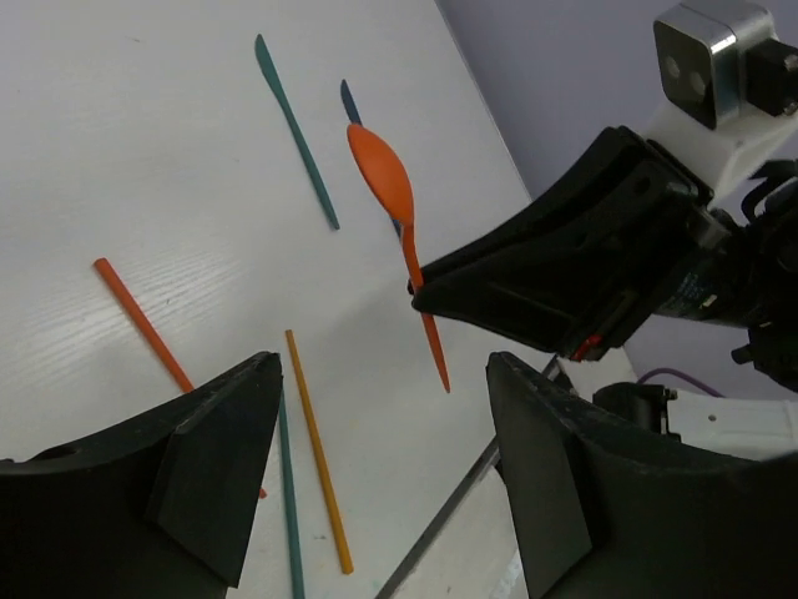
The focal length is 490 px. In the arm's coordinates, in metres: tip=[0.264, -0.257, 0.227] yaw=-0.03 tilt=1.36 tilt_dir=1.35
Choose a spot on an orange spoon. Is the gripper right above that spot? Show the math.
Orange spoon: pixel (380, 167)
Going straight down, the gripper lands at: (159, 436)
Gap right in the picture ≈ 0.002 m
Gap up in the picture ≈ 0.076 m
Picture right, in the arm's axes = (cos(yaw), sin(yaw)) = (cos(-0.03), sin(-0.03)) = (1.000, -0.030)
Picture up, in the arm's axes = (-sin(yaw), cos(yaw)) = (0.030, 1.000)
Move = gap right × picture right + gap up × picture up = 0.002 × (1.000, -0.030) + 0.076 × (0.030, 1.000) = (0.004, 0.076) m
New position = tip + move = (0.264, -0.257) + (0.004, 0.076) = (0.268, -0.181) m
Distance to move = √(0.004² + 0.076²) = 0.076 m
Lined up (within 0.02 m)? 0.076 ≥ 0.02, so no
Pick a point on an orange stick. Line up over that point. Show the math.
Orange stick: pixel (337, 523)
Going straight down, the gripper lands at: (159, 436)
Gap right in the picture ≈ 0.137 m
Gap up in the picture ≈ -0.051 m
Picture right, in the arm's axes = (cos(yaw), sin(yaw)) = (cos(-0.03), sin(-0.03)) = (1.000, -0.030)
Picture up, in the arm's axes = (-sin(yaw), cos(yaw)) = (0.030, 1.000)
Move = gap right × picture right + gap up × picture up = 0.137 × (1.000, -0.030) + (-0.051) × (0.030, 1.000) = (0.135, -0.055) m
New position = tip + move = (0.264, -0.257) + (0.135, -0.055) = (0.399, -0.312) m
Distance to move = √(0.135² + (-0.055)²) = 0.146 m
Lined up before the move (within 0.02 m)? 0.146 ≥ 0.02, so no
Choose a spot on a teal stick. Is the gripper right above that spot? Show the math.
Teal stick: pixel (262, 53)
Going straight down, the gripper lands at: (159, 436)
Gap right in the picture ≈ 0.022 m
Gap up in the picture ≈ 0.333 m
Picture right, in the arm's axes = (cos(yaw), sin(yaw)) = (cos(-0.03), sin(-0.03)) = (1.000, -0.030)
Picture up, in the arm's axes = (-sin(yaw), cos(yaw)) = (0.030, 1.000)
Move = gap right × picture right + gap up × picture up = 0.022 × (1.000, -0.030) + 0.333 × (0.030, 1.000) = (0.032, 0.332) m
New position = tip + move = (0.264, -0.257) + (0.032, 0.332) = (0.296, 0.075) m
Distance to move = √(0.032² + 0.332²) = 0.334 m
Lined up (within 0.02 m)? 0.334 ≥ 0.02, so no
